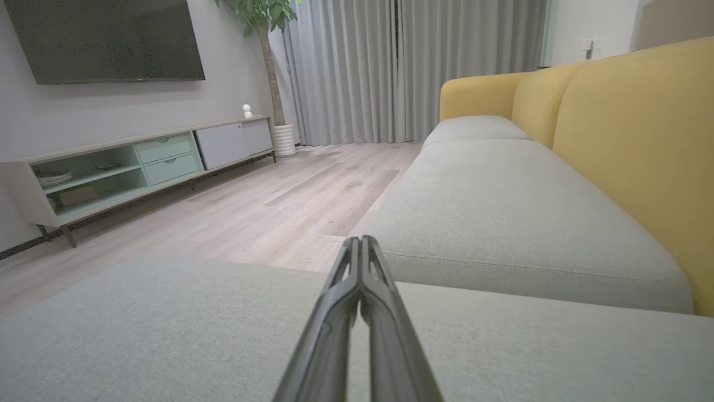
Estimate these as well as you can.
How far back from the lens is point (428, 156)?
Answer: 112.2cm.
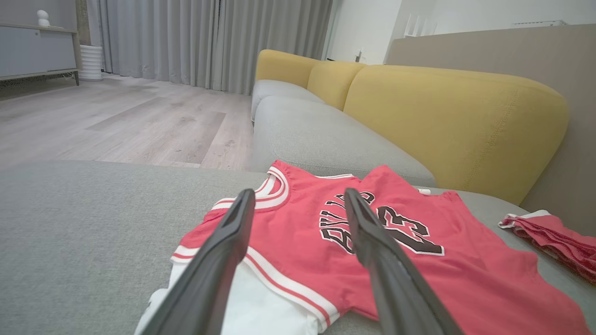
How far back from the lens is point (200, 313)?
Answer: 5.4cm.
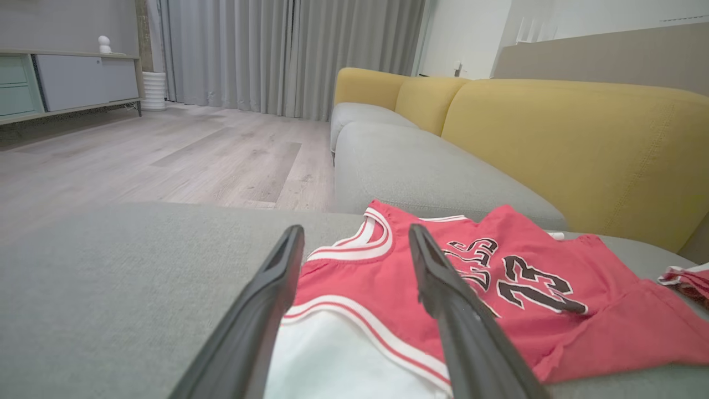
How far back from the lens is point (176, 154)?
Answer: 162.6cm.
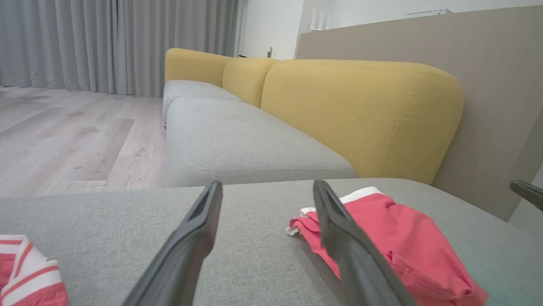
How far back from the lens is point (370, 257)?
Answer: 6.7cm.
